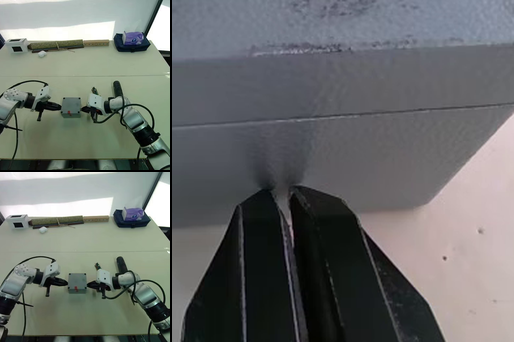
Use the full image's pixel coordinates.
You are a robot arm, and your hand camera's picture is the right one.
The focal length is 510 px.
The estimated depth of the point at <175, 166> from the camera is 85 mm.
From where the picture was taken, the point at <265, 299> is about 65 mm away.
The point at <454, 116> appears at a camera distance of 90 mm.
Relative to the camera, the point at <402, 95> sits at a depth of 83 mm.
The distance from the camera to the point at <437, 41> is 74 mm.
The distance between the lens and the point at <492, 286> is 124 mm.
